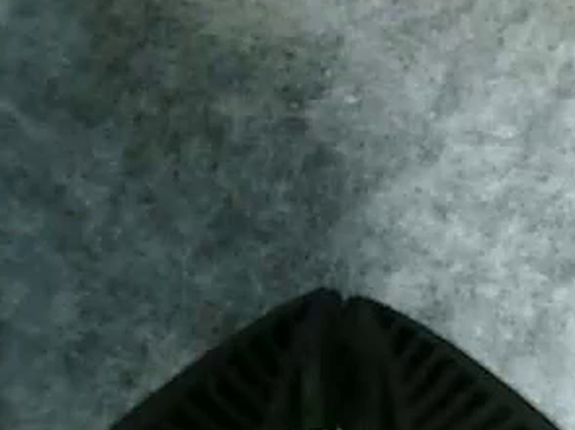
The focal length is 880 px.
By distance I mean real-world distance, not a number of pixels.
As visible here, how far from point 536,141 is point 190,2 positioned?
0.184ft

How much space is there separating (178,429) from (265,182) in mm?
42

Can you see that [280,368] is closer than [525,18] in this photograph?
Yes

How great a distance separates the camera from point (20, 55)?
0.126m

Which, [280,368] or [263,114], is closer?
[280,368]

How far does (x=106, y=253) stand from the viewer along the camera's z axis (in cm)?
12.7

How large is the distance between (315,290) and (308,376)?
2.0 cm

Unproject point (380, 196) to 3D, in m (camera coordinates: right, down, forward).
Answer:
(0.014, -0.003, 0.131)

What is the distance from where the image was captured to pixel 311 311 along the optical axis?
0.383ft

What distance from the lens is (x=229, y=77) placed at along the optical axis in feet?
0.422

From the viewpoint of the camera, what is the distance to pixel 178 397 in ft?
0.335

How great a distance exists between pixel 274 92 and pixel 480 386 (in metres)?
0.052

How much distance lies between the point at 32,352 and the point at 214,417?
0.036 metres

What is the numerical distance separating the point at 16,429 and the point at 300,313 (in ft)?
0.136

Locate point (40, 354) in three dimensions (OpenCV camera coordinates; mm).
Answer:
(-33, 19, 127)

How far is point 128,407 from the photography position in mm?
128

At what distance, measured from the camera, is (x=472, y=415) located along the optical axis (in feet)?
0.324

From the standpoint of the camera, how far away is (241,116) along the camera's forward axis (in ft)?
0.423

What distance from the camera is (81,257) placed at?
0.417ft

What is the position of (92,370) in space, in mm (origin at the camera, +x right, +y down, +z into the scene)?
(-26, 21, 127)
